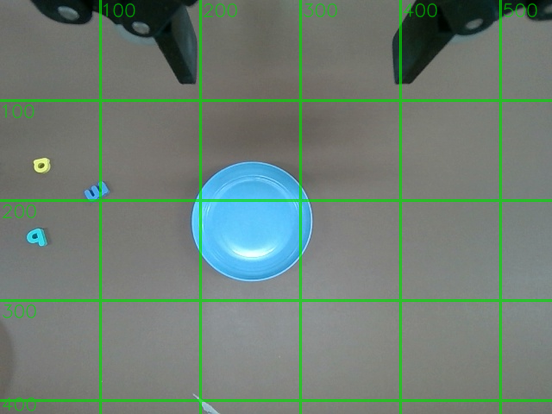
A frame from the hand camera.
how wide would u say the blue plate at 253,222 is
about 19.7 centimetres
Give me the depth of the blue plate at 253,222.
about 56.4 centimetres
